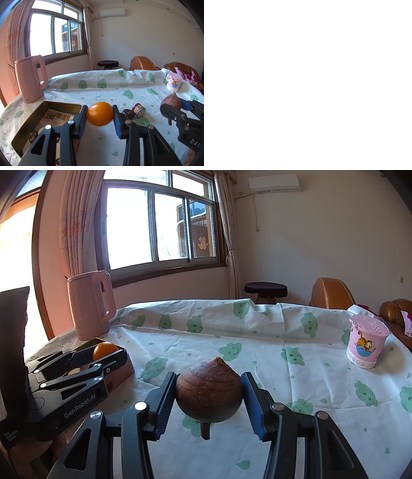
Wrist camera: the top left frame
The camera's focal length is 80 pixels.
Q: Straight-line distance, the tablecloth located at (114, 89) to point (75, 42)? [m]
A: They're about 2.058 meters apart.
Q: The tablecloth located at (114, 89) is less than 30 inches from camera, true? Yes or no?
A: yes
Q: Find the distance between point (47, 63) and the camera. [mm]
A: Point (47, 63) sits about 1005 millimeters away.
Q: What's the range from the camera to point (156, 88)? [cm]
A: About 33.0 centimeters.
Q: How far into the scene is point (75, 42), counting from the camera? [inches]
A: I'd estimate 71.3 inches.
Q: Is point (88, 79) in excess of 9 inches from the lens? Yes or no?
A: yes
